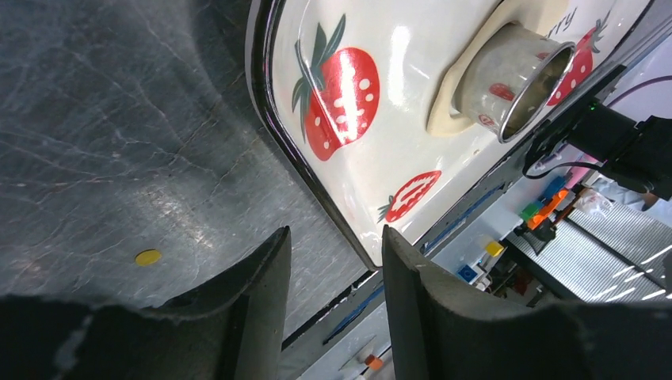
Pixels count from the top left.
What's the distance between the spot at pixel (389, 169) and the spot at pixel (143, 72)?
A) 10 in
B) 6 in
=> B) 6 in
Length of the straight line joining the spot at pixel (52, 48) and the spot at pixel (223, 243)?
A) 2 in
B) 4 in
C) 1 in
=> B) 4 in
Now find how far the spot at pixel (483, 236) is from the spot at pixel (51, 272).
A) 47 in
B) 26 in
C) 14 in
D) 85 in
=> B) 26 in
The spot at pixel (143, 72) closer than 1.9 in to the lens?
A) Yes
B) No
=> B) No
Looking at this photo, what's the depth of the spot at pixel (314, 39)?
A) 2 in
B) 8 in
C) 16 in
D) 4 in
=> D) 4 in
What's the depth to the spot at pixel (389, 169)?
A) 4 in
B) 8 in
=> B) 8 in
